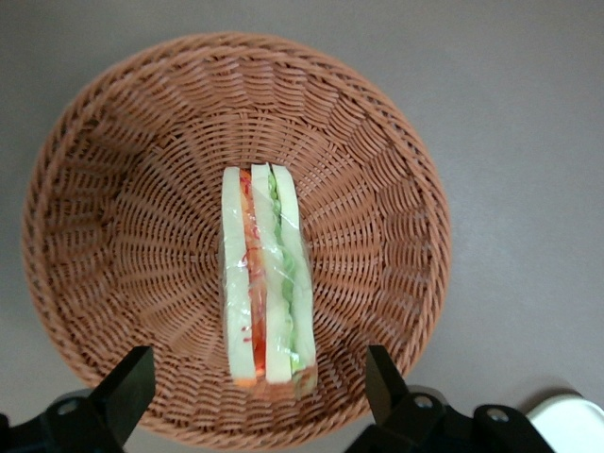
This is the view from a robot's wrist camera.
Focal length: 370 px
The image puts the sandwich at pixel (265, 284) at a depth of 0.209 m.
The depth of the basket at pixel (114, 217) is 0.289 m.
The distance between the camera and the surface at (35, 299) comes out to 0.252 m.
